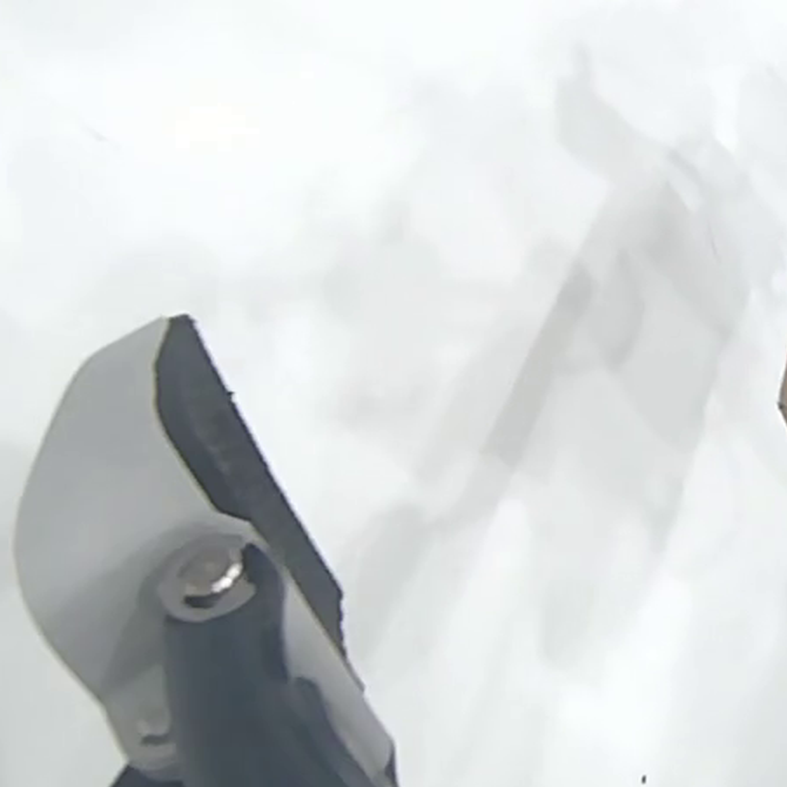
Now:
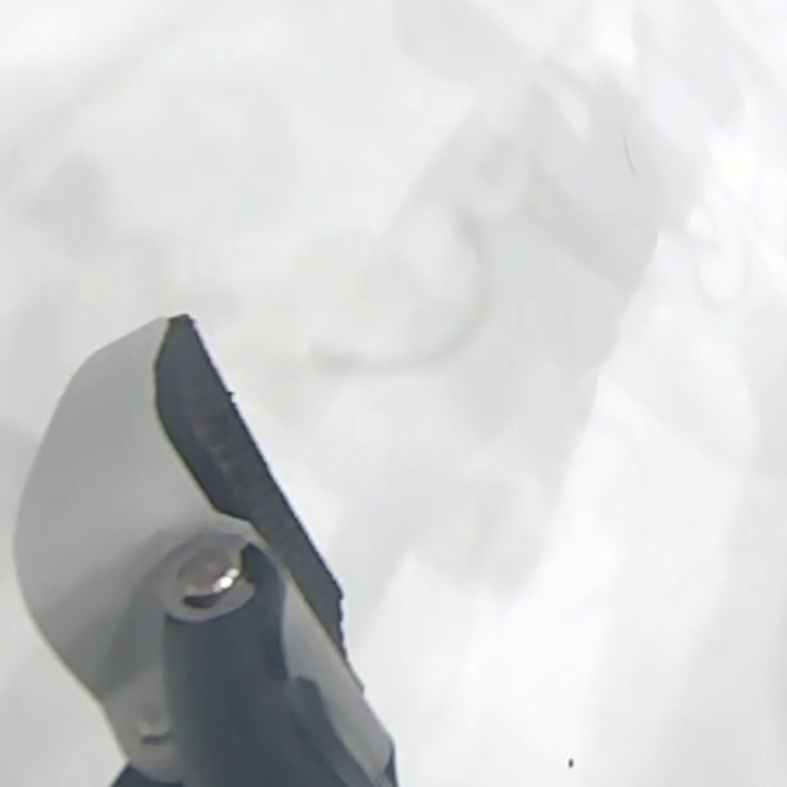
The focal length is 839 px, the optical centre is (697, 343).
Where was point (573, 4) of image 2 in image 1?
[674, 107]
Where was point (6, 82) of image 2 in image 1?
[259, 156]
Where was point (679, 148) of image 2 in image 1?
[757, 234]
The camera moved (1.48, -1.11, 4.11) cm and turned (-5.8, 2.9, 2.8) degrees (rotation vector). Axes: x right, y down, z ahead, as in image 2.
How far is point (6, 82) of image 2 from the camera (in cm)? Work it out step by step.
Match in image 1: (259, 156)
Lens distortion: too large to triangulate
Estimated depth ≈ 17.1 cm
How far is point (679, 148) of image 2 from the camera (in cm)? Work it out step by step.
Match in image 1: (757, 234)
Lens distortion: small
Corrected for the turn = (757, 234) rotated by (5.8, -2.9, -2.8) degrees = (708, 145)
Shift in x = 708 − 679 = 29 px
Pixels from centre = 708 − 697 = 11 px
Depth = (focal length × move right − pixels from centre × move ahead) / shift = (839 × 1.48 − 11 × 4.11) / 29 = (1241.72 − 45.21) / 29 = 1196.51 / 29 = 41.3 cm
